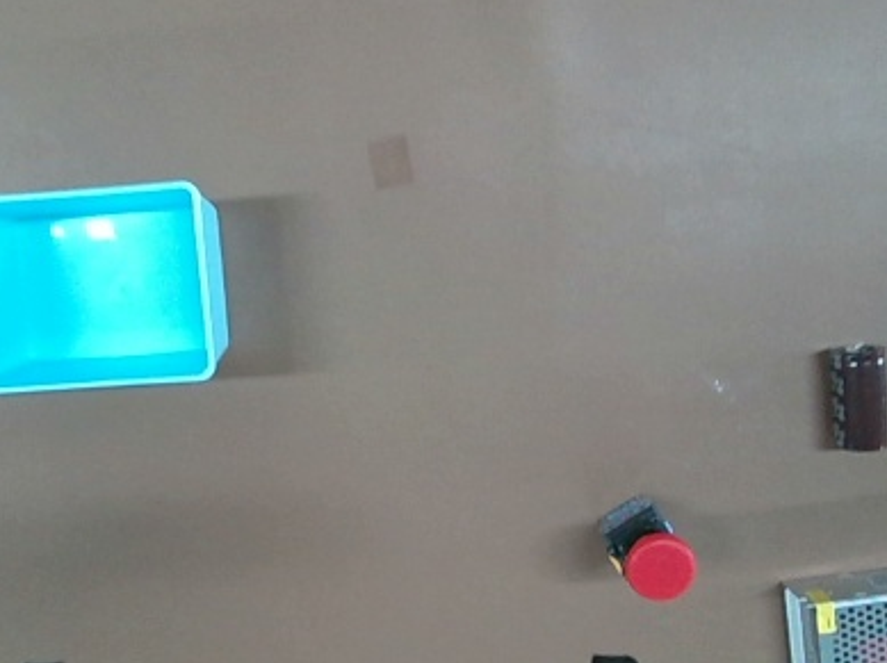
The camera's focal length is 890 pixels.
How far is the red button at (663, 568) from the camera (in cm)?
50.3
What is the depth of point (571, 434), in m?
0.551
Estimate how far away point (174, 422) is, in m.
0.558
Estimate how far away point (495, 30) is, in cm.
52.2
